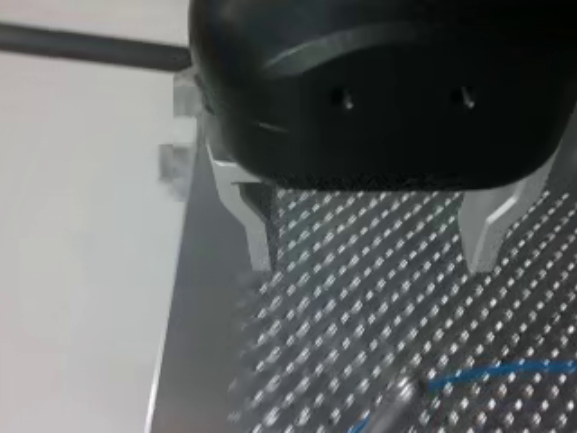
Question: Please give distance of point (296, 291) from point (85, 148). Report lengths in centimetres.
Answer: 24 centimetres

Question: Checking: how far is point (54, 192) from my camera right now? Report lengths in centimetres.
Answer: 46 centimetres

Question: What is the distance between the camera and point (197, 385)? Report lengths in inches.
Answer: 14 inches

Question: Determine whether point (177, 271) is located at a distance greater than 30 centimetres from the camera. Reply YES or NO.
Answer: YES

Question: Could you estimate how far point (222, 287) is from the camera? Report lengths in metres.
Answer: 0.40 metres

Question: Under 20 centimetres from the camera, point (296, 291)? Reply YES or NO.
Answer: NO

